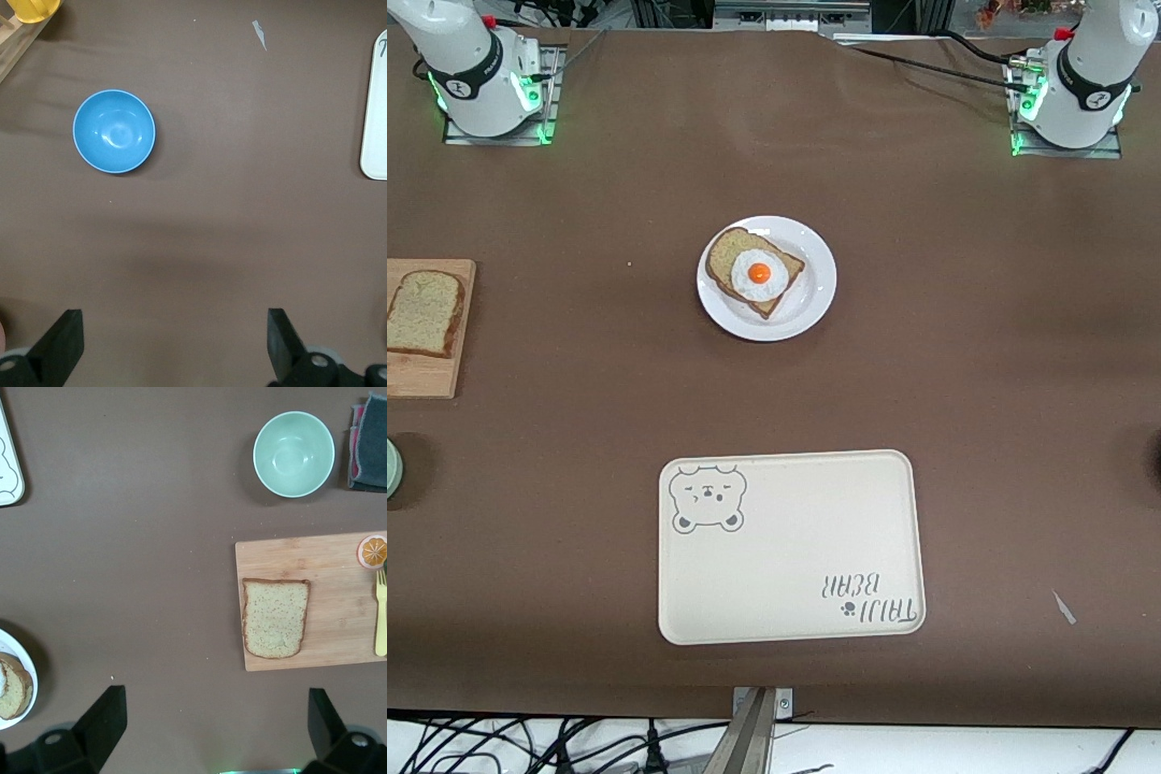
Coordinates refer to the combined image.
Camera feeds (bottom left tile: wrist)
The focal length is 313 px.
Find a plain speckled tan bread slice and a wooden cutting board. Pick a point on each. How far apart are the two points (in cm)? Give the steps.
Plain speckled tan bread slice: pixel (275, 617), depth ≈ 55.5 cm
Wooden cutting board: pixel (334, 559), depth ≈ 53.2 cm
Difference across the image ≈ 14.0 cm
Depth difference = 55.5 − 53.2 = 2.3 cm
Straight-line distance = √(difference across the image² + depth difference²) = √(14.0² + 2.3²) = 14.2 cm
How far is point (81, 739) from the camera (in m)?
0.112
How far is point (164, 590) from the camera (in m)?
0.560
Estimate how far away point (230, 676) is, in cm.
59.6
